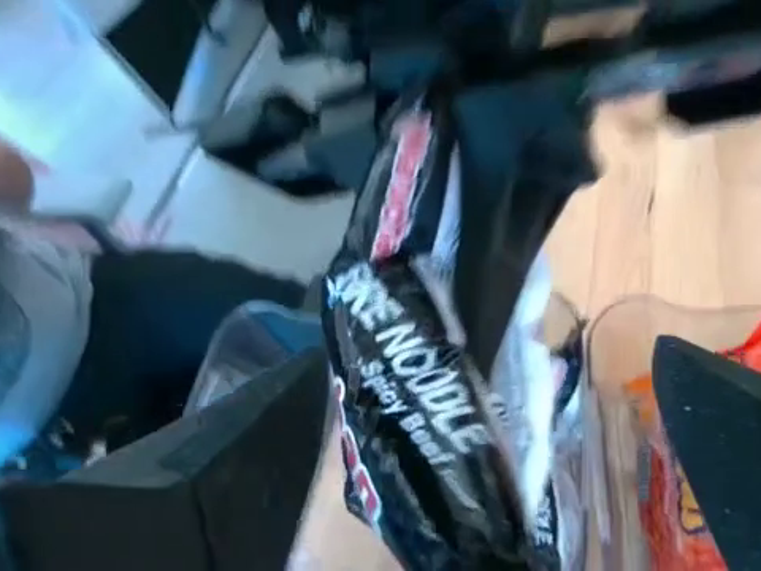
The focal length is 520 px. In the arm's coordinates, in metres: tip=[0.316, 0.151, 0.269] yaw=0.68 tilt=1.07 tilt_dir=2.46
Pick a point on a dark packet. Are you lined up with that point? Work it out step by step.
Dark packet: at (422, 395)
Going straight down, the gripper lands at: (484, 375)
Offset right in the image ~ -0.013 m
Offset up in the image ~ -0.002 m
Image right, in the arm's axes = (cos(yaw), sin(yaw)) = (cos(0.68), sin(0.68)) = (0.778, 0.629)
Image up, in the arm's axes = (-sin(yaw), cos(yaw)) = (-0.629, 0.778)
Move = offset right * image right + offset up * image up = -0.013 * (0.778, 0.629) + (-0.002) * (-0.629, 0.778) = (-0.009, -0.010) m
New position = tip + move = (0.316, 0.151) + (-0.009, -0.010) = (0.307, 0.141) m
Distance to move = sqrt((-0.009)**2 + (-0.010)**2) = 0.013 m
Lined up (within 0.02 m)? 0.013 < 0.02, so yes
